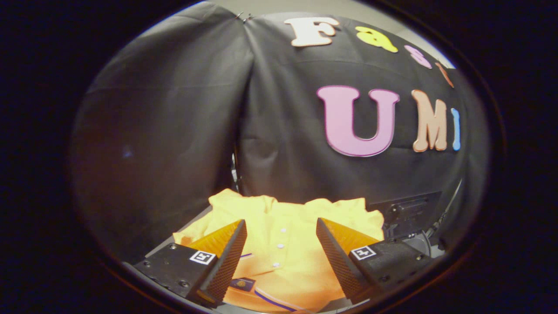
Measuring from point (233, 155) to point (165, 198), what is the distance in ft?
1.040

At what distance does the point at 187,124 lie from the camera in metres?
0.321

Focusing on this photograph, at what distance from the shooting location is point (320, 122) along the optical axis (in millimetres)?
502

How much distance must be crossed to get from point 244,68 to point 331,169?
572mm

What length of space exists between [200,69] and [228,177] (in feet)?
1.492

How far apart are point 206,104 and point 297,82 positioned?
1.125 ft

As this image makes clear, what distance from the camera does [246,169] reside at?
1.850 ft

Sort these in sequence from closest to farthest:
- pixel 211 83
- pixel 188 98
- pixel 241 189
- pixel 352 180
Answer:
pixel 188 98
pixel 211 83
pixel 352 180
pixel 241 189

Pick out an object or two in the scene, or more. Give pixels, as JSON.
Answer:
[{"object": "dark washing machine", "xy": [408, 213]}, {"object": "yellow-orange buttoned shirt", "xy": [283, 244]}]

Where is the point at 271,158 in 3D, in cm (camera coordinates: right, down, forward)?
(-4.2, -2.0, 55.2)

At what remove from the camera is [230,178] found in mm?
528

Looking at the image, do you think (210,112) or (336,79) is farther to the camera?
(336,79)

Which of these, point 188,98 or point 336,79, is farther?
point 336,79

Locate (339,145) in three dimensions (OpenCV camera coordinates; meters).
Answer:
(0.218, -0.074, 0.507)

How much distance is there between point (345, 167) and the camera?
53.3 cm

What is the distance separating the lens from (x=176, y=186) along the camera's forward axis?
317 millimetres

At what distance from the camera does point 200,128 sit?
358mm

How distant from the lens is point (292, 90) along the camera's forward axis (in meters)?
0.480
